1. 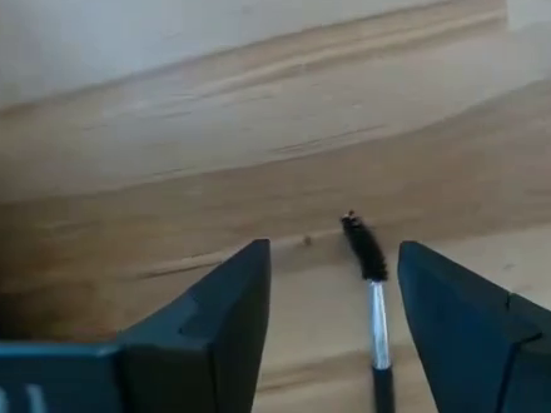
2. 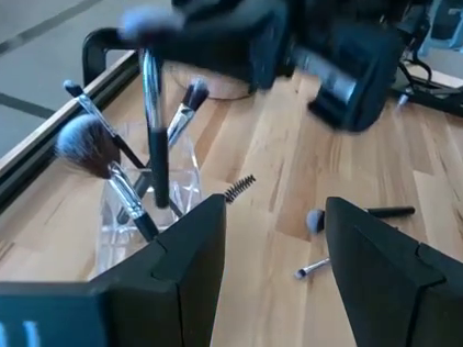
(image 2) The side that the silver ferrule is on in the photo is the left.
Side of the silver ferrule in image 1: right.
